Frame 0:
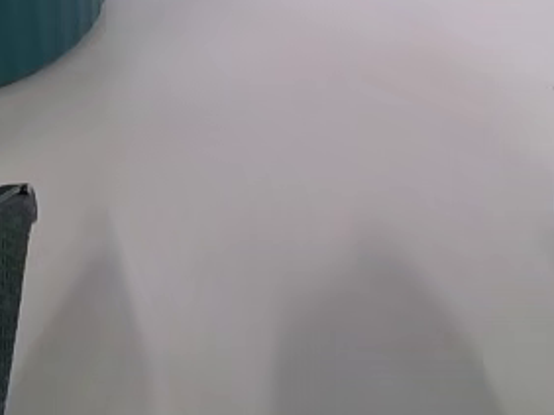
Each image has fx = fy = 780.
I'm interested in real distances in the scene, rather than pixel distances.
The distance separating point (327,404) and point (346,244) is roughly 3.0 centimetres.
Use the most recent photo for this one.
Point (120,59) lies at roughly 16.4 centimetres from the camera.
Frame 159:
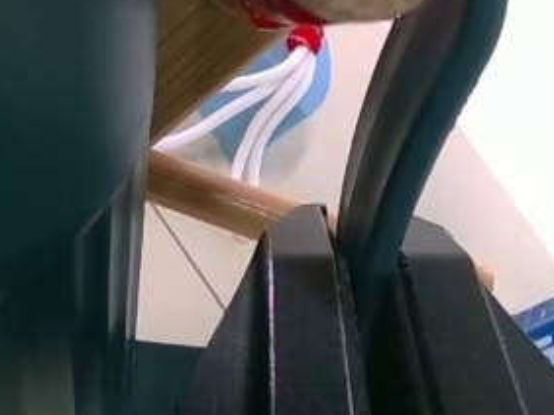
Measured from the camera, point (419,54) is 6.6 centimetres away.
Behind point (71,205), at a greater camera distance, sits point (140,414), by 3.6 centimetres.
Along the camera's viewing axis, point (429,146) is 6.9 centimetres out.
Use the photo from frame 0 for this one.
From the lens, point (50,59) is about 15.6 centimetres away.
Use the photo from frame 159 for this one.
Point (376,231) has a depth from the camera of 7.5 centimetres.
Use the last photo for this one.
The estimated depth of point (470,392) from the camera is 6.6 centimetres.
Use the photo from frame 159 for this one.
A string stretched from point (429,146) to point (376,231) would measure 1.0 centimetres.
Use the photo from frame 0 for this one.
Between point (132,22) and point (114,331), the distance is 8.2 centimetres.
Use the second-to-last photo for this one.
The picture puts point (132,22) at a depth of 17.3 centimetres.
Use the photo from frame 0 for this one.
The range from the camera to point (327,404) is 11.4 centimetres.
